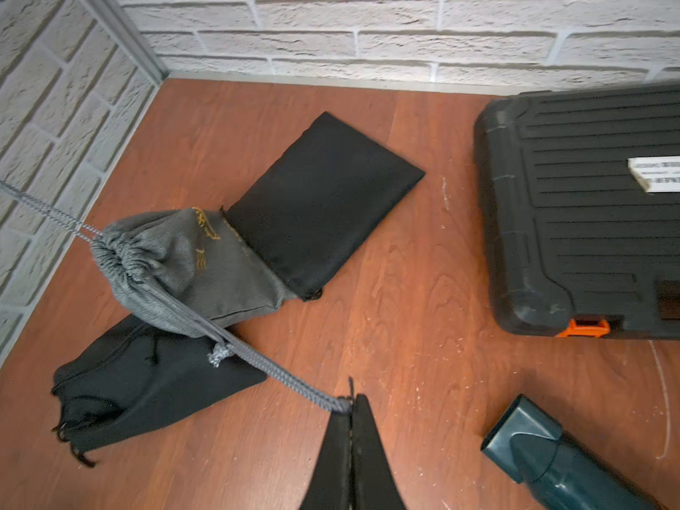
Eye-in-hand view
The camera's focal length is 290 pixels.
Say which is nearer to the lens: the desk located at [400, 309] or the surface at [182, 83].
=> desk located at [400, 309]
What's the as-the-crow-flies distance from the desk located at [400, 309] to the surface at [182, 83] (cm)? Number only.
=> 61.0
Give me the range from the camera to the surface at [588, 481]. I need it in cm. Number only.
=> 23.3
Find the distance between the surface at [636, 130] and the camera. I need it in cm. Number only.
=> 30.4
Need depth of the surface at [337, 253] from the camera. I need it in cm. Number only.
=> 39.7
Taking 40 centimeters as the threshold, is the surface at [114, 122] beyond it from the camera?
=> yep
